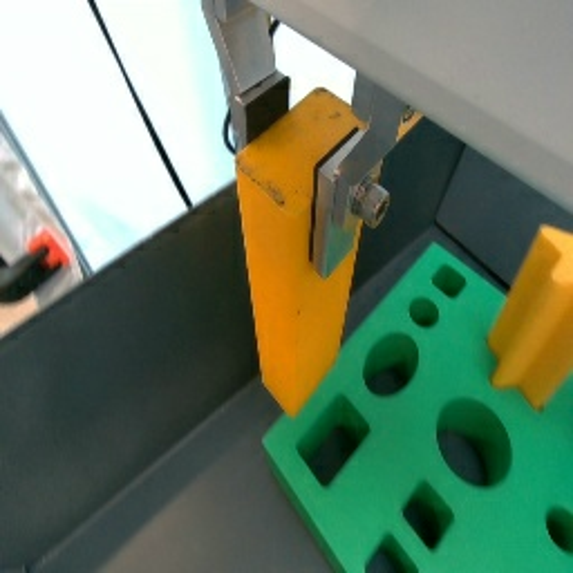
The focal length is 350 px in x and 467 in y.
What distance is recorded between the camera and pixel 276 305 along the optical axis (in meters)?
0.18

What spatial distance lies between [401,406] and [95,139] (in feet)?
0.97

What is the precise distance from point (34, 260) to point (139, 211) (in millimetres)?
94

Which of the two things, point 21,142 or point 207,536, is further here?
point 207,536

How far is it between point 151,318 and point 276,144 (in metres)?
0.19

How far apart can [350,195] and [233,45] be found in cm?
5.7

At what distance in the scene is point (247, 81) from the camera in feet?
0.43

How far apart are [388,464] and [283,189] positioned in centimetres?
19.8

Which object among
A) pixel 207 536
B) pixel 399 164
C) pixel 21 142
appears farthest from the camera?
pixel 399 164

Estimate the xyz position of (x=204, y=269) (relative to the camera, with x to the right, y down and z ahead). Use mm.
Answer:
(-63, -11, 292)

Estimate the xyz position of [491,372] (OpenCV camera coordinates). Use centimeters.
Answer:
(17.4, 5.3, 28.4)

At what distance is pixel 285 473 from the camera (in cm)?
26.4

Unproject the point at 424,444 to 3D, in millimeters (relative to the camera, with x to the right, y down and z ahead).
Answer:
(109, 90, 263)

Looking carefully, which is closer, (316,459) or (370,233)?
(316,459)

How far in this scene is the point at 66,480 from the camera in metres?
0.28

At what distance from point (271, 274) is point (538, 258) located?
0.19 metres

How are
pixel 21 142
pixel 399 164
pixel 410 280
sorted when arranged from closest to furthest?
pixel 21 142
pixel 410 280
pixel 399 164

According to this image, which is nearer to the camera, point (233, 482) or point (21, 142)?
point (21, 142)

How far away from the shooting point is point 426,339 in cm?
30.6

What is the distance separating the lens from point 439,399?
0.913 feet

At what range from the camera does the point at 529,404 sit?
0.884 ft

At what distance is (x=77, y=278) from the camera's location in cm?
28.2

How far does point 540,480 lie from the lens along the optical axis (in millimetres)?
243
